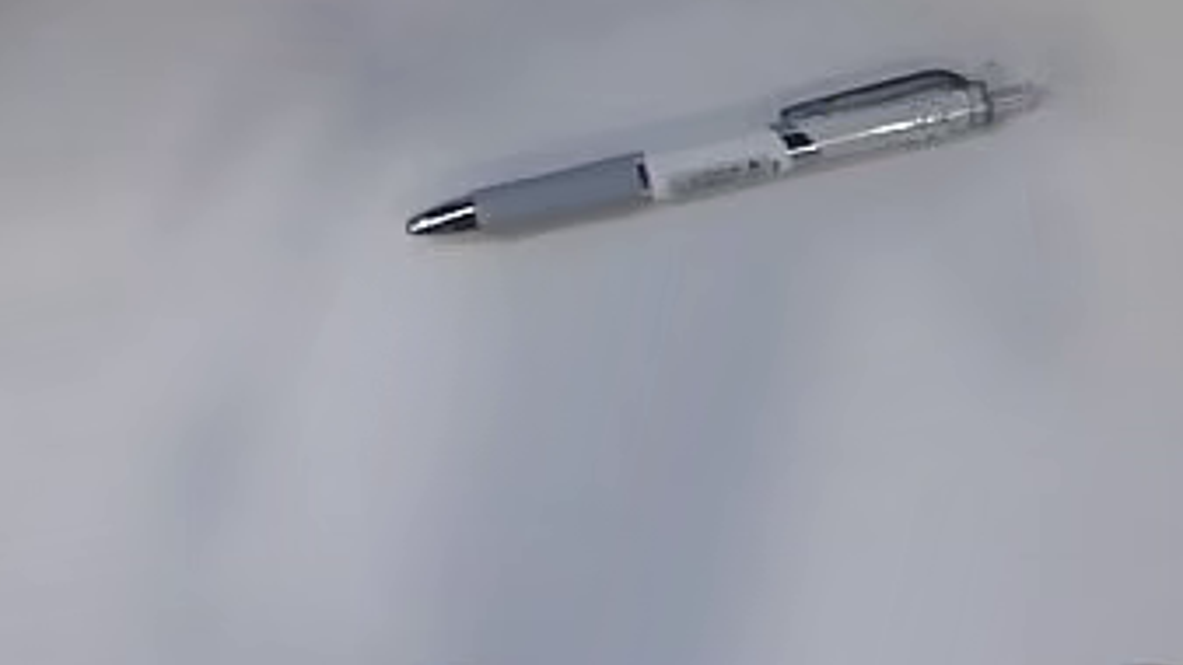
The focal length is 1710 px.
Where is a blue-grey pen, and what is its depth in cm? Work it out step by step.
Pixel: (932, 106)
Edge pixels: (419, 235), (1023, 84)
Apparent size = sqrt((1023 - 419)^2 + (235 - 84)^2) = 623 px
Actual size ≈ 14.7 cm
Depth = focal length * actual size / apparent size = 1710 * 14.7 / 623 = 40.3 cm
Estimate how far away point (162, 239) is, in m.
0.391
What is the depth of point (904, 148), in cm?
40.8
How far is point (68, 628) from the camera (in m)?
0.380
